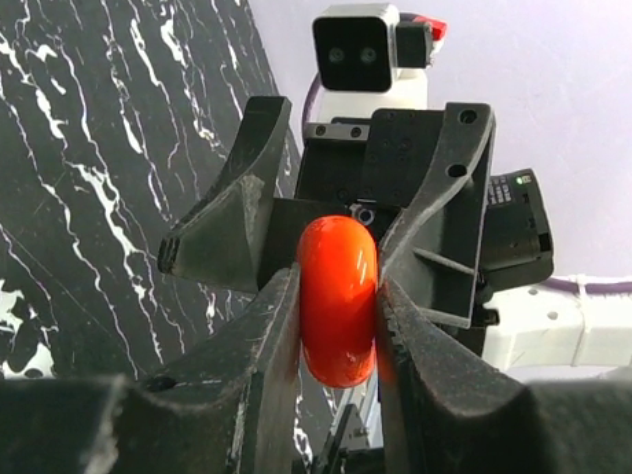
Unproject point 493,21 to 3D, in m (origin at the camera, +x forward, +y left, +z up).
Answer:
(0.644, -0.220, 0.267)

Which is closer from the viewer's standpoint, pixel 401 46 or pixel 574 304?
pixel 401 46

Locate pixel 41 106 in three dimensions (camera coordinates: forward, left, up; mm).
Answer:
(308, 154, 74)

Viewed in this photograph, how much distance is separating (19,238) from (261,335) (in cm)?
22.3

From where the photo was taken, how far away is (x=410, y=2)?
2.175 ft

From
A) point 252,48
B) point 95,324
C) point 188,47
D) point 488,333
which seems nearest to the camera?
point 95,324

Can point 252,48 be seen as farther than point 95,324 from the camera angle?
Yes

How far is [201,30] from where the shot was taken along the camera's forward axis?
0.525 metres

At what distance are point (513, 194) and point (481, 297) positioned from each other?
0.069 meters

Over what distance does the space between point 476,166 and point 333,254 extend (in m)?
0.122

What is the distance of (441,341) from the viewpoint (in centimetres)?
9.5

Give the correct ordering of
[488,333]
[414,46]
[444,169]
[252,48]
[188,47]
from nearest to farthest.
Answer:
[444,169], [414,46], [488,333], [188,47], [252,48]

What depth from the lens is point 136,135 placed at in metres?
0.385

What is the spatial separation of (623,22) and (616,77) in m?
0.063

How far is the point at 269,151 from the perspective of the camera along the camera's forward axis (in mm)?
257

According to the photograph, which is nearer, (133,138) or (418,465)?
(418,465)

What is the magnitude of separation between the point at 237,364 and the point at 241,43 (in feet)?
1.936

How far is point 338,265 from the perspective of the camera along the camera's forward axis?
0.463 ft

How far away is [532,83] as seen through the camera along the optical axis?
2.144 ft

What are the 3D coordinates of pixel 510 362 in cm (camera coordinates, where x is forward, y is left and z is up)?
(37.2, -13.6, -8.7)

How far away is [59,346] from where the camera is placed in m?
0.280

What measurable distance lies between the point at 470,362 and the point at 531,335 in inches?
11.83

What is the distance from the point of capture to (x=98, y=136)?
1.135ft
